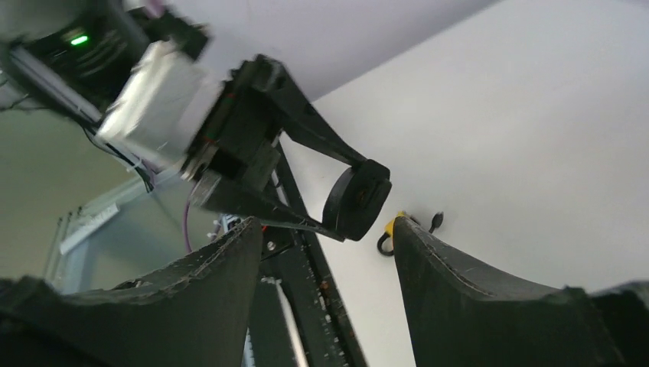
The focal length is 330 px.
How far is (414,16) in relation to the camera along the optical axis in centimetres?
77.9

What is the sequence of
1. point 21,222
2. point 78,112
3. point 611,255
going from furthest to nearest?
point 21,222 → point 78,112 → point 611,255

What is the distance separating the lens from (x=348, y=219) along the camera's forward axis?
0.222 metres

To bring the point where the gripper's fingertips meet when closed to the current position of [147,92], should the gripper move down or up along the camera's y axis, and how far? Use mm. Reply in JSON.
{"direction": "up", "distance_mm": 54}

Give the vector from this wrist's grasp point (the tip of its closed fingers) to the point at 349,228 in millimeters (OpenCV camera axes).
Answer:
(16, 12, 73)

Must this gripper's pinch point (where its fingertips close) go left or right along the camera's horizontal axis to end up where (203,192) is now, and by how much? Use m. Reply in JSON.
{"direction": "left", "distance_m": 0.067}

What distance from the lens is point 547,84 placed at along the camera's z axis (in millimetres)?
547

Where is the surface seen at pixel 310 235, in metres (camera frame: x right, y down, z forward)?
(-0.028, 0.084, 0.541)

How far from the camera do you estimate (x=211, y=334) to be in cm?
8.8

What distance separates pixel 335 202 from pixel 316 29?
609mm

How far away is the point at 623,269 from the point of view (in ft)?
1.173

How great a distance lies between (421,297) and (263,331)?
414 millimetres

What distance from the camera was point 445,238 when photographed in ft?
1.483

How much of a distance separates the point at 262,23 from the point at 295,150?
27.3 cm

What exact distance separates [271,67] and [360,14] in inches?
25.18

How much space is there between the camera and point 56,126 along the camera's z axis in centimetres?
97.5

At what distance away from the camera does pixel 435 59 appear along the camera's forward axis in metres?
0.691

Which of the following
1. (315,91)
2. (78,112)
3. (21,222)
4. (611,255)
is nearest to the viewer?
(611,255)

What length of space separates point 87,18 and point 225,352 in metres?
0.173

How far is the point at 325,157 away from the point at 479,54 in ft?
1.213

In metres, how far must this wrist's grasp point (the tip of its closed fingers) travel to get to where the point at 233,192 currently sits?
0.070

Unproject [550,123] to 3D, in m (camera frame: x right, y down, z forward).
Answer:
(0.342, -0.093, 0.499)

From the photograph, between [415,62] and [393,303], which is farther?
[415,62]

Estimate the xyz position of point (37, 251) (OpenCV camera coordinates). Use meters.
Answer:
(-0.711, 0.167, 0.798)

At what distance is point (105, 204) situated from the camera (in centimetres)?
79.8

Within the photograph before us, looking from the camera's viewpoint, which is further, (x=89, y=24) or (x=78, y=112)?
(x=78, y=112)

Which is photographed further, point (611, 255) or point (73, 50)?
point (611, 255)
